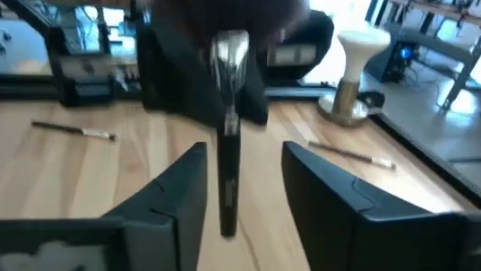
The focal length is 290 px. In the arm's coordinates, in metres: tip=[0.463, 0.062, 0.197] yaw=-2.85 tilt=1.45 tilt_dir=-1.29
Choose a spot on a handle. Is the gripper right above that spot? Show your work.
Handle: at (227, 141)
Where the gripper would land: below the image
Gap right in the image ≈ -0.008 m
Gap up in the image ≈ 0.007 m
Image right, in the arm's axes = (cos(yaw), sin(yaw)) = (cos(-2.85), sin(-2.85)) = (-0.958, -0.287)
Image up, in the arm's axes = (-sin(yaw), cos(yaw)) = (0.287, -0.958)
Move = gap right × image right + gap up × image up = -0.008 × (-0.958, -0.287) + 0.007 × (0.287, -0.958) = (0.010, -0.004) m
New position = tip + move = (0.463, 0.062) + (0.010, -0.004) = (0.473, 0.058) m
Distance to move = √(0.010² + (-0.004)²) = 0.011 m
Lined up (within 0.02 m)? 0.011 < 0.02, so yes
